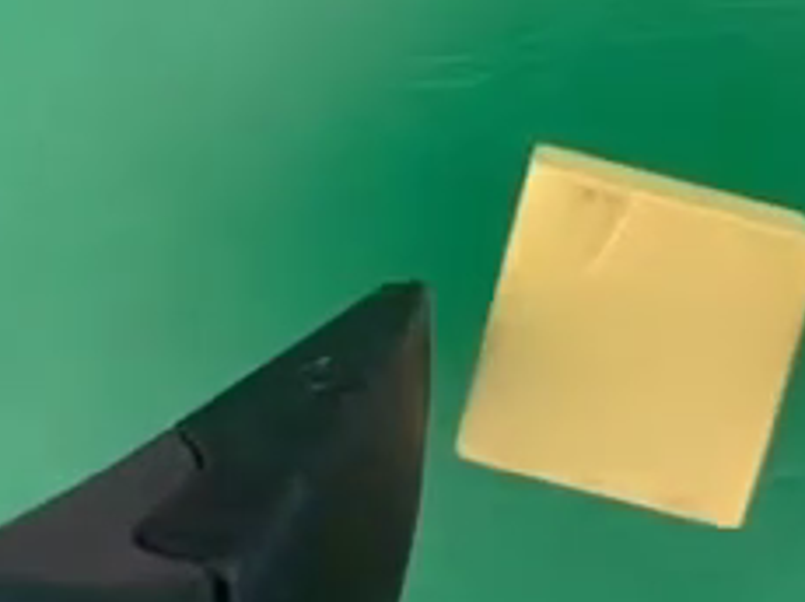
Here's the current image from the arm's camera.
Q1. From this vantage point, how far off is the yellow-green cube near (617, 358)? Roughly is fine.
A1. Approx. 0.11 metres.

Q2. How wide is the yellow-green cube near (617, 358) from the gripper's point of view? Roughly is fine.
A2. Approx. 0.03 metres.

